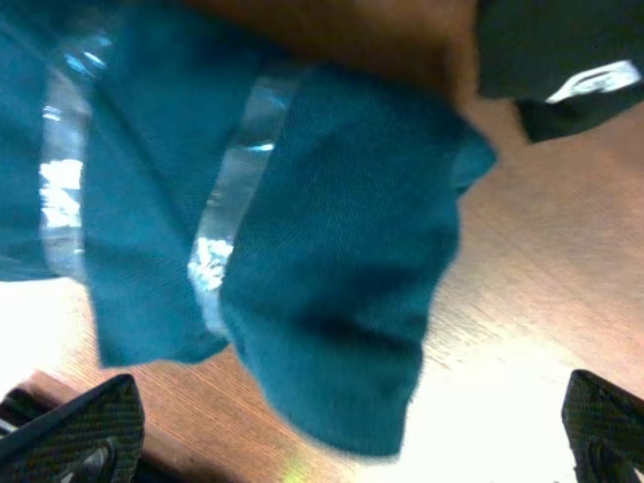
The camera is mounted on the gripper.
Q1. Would swinging the camera left bring the black garment at [548, 39] closer to the middle of the image?
A1. no

Q2. If the robot's rightward approach in the camera view was meant to end in line with the white logo at [611, 78], which error did it make, overshot or stopped short?
A2. stopped short

Q3. From the viewpoint of someone looking out from the camera, is the black garment at [548, 39] on their left or right?
A3. right

